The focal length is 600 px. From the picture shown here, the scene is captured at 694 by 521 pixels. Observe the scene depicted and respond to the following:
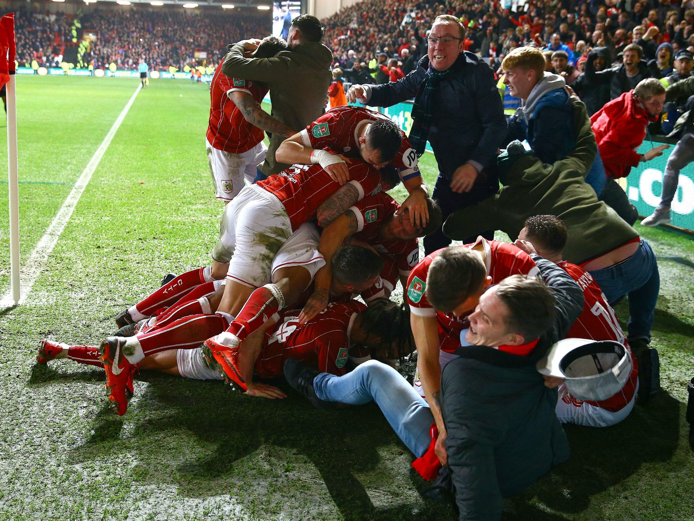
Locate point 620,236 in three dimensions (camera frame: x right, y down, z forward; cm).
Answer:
(152, -13, 334)

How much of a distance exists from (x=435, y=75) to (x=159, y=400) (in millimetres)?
2522

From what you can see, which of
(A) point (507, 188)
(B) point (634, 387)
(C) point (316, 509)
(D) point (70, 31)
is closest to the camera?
(C) point (316, 509)

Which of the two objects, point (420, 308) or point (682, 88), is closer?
point (420, 308)

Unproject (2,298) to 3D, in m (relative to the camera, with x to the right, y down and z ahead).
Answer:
(-2.27, 0.25, 3.98)

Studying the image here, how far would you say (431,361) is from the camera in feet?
7.47

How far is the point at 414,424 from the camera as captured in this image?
7.57 ft

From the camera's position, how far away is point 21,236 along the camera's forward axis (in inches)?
212

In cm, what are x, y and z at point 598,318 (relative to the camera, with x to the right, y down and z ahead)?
(111, 26, 265)

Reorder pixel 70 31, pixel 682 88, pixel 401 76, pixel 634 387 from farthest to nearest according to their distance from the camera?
pixel 70 31, pixel 401 76, pixel 682 88, pixel 634 387

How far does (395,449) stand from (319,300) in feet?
2.70

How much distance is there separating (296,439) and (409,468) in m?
0.51

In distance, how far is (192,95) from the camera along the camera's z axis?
27.6 metres

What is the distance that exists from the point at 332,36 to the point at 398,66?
19832 millimetres

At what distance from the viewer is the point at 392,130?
3.21 m

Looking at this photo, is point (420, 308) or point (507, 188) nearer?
point (420, 308)

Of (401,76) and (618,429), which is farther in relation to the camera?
(401,76)

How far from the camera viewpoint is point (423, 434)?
2269 millimetres

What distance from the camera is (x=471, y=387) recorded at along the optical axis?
1.91 meters

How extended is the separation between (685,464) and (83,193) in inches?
263

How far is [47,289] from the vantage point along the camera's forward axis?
417cm

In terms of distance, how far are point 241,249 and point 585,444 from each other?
1.90m

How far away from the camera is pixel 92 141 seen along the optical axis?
1139 cm
